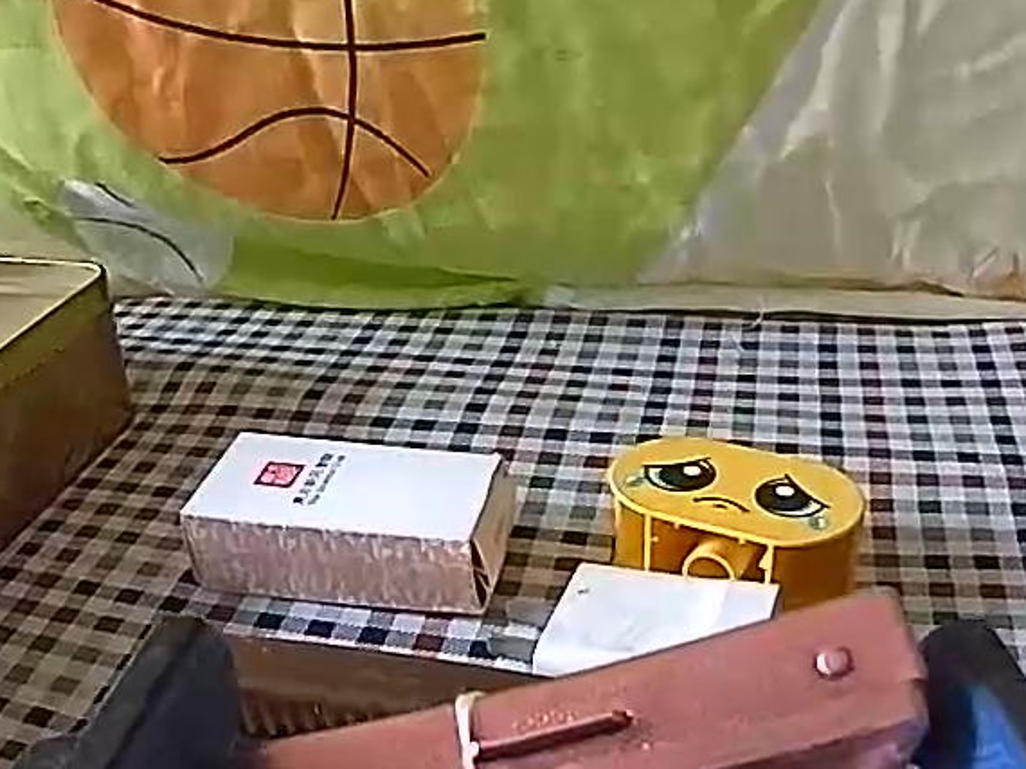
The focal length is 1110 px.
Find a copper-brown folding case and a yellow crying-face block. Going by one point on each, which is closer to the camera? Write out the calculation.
Copper-brown folding case: pixel (769, 735), depth ≈ 9.7 cm
Yellow crying-face block: pixel (699, 508), depth ≈ 25.4 cm
Compare the depths: 9.7 < 25.4
Closer: copper-brown folding case
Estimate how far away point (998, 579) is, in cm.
26.9
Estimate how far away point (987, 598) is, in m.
0.263
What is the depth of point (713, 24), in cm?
34.7
